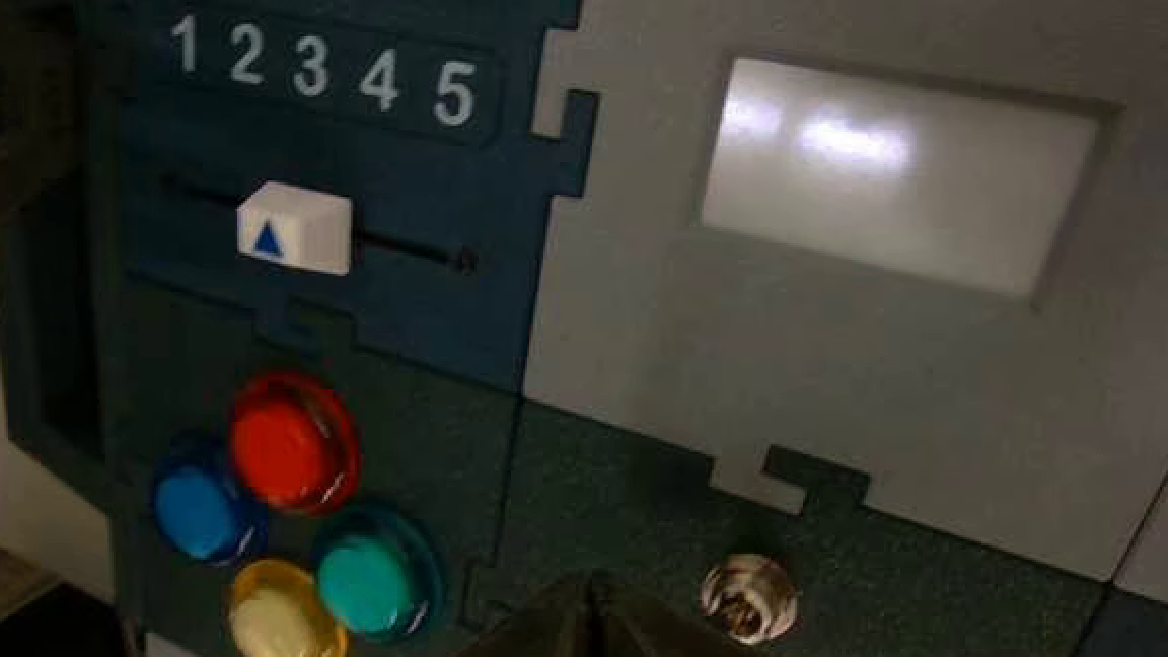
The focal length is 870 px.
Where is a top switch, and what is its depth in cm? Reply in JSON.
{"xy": [751, 599], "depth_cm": 15.0}
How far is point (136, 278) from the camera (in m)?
0.192
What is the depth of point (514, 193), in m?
0.148
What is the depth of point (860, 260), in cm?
12.9
